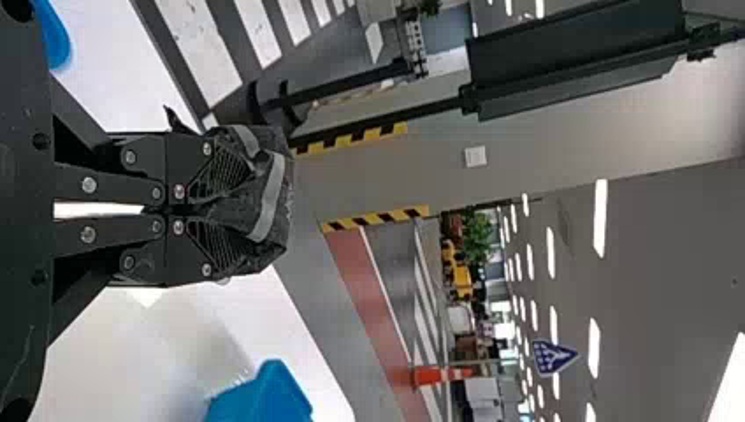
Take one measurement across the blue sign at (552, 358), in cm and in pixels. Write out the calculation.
Physical span ≈ 46.9 cm
Endpoints: (535, 358), (575, 358)
Span in pixels = 575 − 535 = 40 px
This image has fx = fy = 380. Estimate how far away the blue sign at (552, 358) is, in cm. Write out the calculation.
Distance from the camera = focal length × physical span / span in pixels = 380 × 46.9 / 40 = 445.6 cm
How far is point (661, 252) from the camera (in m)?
3.67
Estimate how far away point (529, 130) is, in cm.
225.8
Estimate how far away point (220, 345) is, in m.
0.44
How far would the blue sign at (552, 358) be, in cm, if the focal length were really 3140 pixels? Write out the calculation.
Distance from the camera = focal length × physical span / span in pixels = 3140 × 46.9 / 40 = 3681.7 cm
